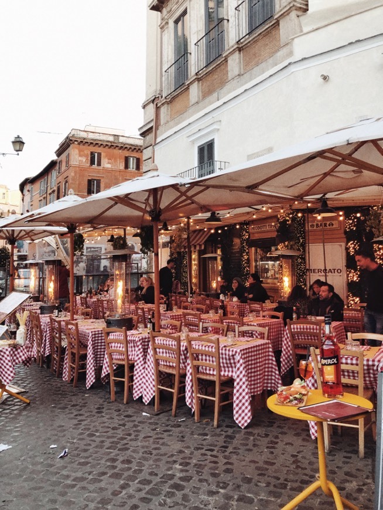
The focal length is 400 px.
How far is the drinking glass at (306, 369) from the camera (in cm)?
378.0
